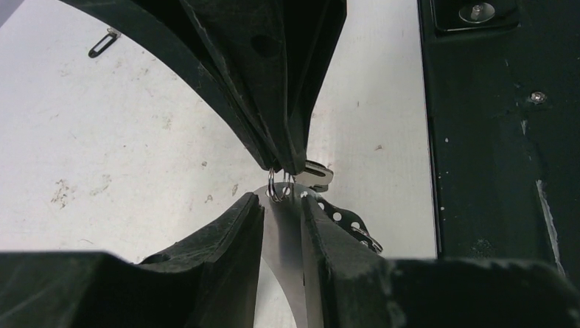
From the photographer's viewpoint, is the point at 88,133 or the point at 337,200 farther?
the point at 88,133

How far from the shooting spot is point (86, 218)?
0.30m

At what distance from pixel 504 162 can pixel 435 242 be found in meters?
0.08

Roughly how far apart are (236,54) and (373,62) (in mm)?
245

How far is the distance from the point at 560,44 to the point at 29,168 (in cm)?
53.9

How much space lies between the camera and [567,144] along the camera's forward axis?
0.22 m

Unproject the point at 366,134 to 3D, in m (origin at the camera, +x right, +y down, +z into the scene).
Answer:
(0.065, -0.025, 0.269)

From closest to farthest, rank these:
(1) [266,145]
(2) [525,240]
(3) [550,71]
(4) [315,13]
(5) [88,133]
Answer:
(4) [315,13] → (1) [266,145] → (2) [525,240] → (3) [550,71] → (5) [88,133]

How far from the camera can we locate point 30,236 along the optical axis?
30.4 cm

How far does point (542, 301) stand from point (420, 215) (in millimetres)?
208

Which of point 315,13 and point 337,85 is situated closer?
point 315,13

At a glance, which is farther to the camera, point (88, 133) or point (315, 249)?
point (88, 133)

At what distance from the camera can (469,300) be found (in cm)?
3.0

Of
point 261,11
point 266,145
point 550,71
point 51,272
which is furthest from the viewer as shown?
point 550,71

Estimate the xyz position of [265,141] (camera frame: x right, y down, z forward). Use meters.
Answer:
(-0.010, -0.010, 0.133)

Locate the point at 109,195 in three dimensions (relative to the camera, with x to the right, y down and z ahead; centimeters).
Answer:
(-17.4, 3.1, 30.6)

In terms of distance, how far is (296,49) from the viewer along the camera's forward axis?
11.5 centimetres

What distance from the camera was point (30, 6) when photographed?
58.7 centimetres

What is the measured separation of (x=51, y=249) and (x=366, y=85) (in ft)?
1.07

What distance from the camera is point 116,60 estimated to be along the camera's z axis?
1.388 feet

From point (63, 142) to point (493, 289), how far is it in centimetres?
43.7

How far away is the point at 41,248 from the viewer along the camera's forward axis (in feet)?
0.96

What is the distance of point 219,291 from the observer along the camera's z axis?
67 millimetres
